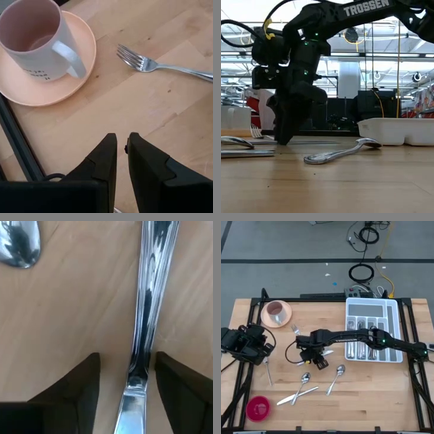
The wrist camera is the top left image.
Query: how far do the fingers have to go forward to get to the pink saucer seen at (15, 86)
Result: The pink saucer seen at (15, 86): 22.3 centimeters.
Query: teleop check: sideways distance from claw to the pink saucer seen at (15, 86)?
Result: From here, 15.6 centimeters to the left.
